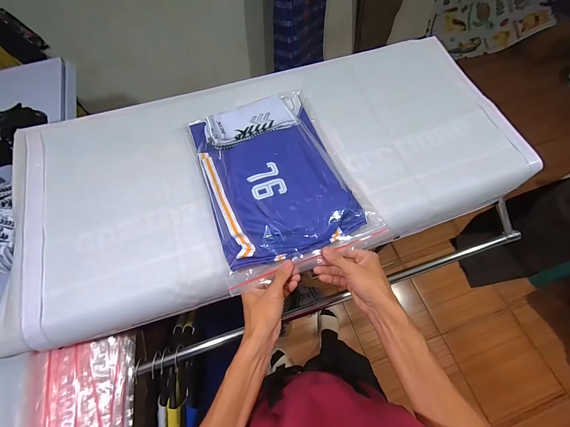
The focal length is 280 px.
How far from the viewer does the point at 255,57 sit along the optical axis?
1.639 metres

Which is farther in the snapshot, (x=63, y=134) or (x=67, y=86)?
(x=67, y=86)

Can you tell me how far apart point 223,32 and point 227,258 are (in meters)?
1.519

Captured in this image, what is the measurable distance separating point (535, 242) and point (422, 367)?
1.334 m

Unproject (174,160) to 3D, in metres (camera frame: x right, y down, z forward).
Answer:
(-0.231, -0.111, 0.579)

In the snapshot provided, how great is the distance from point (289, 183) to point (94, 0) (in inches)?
54.07

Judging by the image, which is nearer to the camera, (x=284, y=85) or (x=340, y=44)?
(x=284, y=85)

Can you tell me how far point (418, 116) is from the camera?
0.621m

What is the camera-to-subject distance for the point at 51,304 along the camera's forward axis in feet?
1.498

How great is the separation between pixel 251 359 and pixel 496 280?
160.1cm

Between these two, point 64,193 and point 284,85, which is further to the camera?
point 284,85

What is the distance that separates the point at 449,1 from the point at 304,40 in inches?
48.25

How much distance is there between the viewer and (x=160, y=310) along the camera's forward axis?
18.77 inches

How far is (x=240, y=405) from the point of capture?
37.3cm

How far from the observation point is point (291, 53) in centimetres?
141.9

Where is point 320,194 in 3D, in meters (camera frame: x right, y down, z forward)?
(0.066, -0.035, 0.513)

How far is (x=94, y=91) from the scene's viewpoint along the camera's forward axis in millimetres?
1327

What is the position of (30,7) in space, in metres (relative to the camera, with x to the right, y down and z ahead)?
(-0.978, -0.791, 1.067)

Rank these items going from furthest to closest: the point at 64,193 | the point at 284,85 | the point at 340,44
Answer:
the point at 340,44
the point at 284,85
the point at 64,193

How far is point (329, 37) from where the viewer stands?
5.864 ft

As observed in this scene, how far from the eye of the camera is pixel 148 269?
0.488 metres

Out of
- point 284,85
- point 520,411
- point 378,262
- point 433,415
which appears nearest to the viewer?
point 433,415

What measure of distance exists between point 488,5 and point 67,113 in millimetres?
2676
